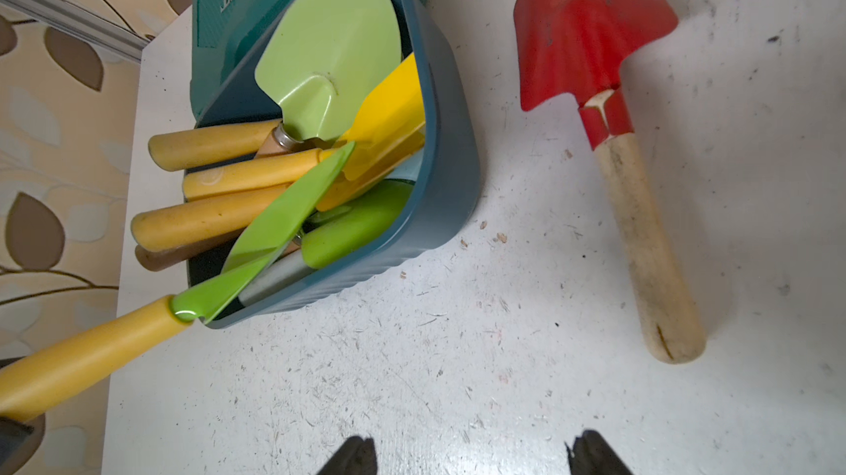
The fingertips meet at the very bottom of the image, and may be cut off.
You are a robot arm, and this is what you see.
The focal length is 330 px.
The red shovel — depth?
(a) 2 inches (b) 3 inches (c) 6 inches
c
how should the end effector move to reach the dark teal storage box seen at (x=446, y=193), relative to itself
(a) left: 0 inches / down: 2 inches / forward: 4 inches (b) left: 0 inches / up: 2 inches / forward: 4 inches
b
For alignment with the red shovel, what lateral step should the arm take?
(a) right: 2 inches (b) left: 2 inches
a
